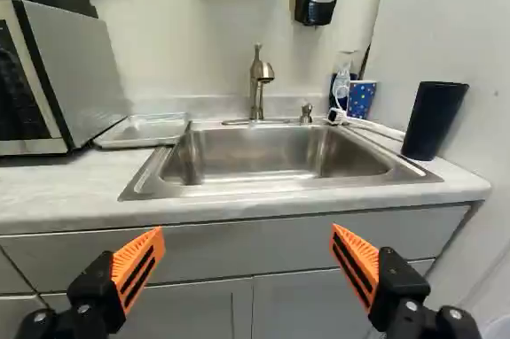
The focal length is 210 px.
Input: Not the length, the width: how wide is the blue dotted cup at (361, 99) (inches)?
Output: Approx. 3.1 in.
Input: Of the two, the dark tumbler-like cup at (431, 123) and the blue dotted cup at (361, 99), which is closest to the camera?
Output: The dark tumbler-like cup.
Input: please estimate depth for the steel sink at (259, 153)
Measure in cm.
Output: Approx. 80.8 cm.
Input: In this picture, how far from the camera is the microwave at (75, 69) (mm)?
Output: Approx. 506 mm.
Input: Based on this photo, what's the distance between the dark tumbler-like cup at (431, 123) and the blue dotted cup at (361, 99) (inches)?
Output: Approx. 12.7 in.
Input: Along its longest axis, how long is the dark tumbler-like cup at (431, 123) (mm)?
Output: Approx. 170 mm.
